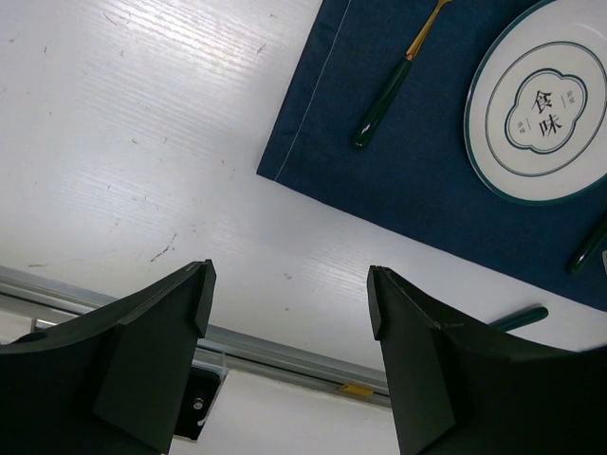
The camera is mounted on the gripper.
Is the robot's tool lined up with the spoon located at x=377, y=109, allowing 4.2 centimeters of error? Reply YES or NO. NO
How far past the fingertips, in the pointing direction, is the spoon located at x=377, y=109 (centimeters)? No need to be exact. roughly 20 centimeters
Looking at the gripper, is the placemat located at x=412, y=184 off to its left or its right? right
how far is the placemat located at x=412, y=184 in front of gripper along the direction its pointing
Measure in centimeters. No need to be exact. roughly 18 centimeters
